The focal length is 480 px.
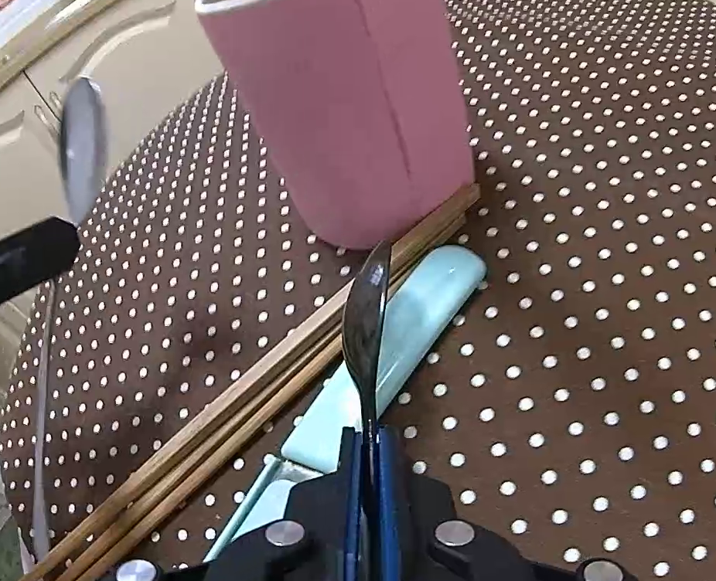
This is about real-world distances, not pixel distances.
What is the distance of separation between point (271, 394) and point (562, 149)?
0.530 ft

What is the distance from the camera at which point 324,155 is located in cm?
15.3

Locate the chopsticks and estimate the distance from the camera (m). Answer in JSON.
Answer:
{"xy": [212, 433], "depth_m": 0.155}

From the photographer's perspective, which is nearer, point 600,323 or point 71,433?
point 600,323

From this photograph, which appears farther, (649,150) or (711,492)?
(649,150)

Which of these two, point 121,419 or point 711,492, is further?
point 121,419

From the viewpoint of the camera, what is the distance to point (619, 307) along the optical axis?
14.3cm

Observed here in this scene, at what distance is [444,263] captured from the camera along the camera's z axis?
0.167 metres

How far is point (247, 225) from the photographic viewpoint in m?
0.224

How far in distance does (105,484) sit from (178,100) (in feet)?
3.583

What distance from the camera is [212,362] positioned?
0.589 ft

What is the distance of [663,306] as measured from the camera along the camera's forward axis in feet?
0.451

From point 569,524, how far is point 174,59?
3.851 ft

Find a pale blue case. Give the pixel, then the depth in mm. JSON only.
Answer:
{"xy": [421, 317], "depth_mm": 157}

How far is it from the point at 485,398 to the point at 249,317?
98mm

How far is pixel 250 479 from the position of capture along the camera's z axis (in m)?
0.145

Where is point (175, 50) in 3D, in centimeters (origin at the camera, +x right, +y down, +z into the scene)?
(-43.1, -57.2, 96.6)

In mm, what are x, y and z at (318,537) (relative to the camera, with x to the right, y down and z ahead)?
(-8, 47, 81)

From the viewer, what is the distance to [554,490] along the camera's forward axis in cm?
11.7
